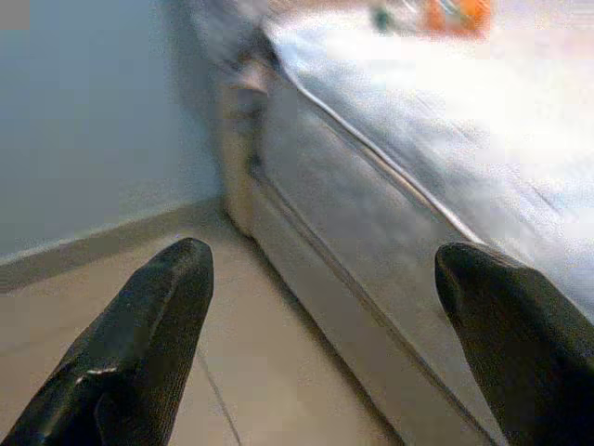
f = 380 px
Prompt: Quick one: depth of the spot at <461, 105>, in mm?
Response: About 452mm.

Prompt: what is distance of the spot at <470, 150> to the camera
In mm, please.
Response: About 413mm.

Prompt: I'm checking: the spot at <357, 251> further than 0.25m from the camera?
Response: Yes.

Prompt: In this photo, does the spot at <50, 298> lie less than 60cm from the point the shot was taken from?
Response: No.

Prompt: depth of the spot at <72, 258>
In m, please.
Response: About 0.933m.

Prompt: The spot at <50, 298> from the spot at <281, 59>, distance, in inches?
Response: About 30.3in.

